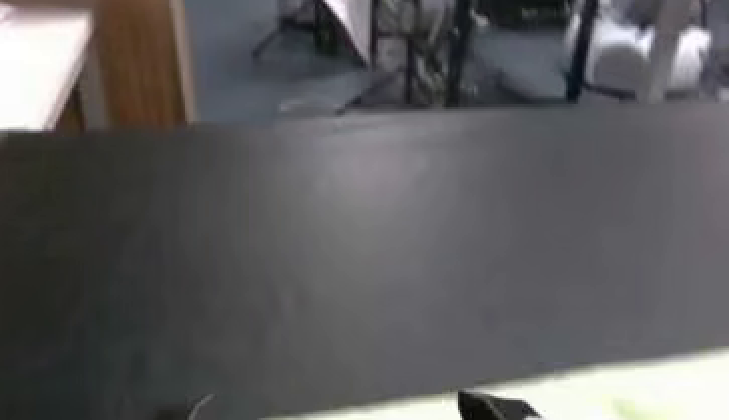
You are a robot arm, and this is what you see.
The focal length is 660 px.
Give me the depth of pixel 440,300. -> 39.1 cm.
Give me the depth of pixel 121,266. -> 40.3 cm.
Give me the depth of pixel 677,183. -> 52.8 cm.
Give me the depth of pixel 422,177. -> 51.9 cm.
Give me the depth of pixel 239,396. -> 31.5 cm.
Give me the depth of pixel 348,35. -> 318.7 cm.
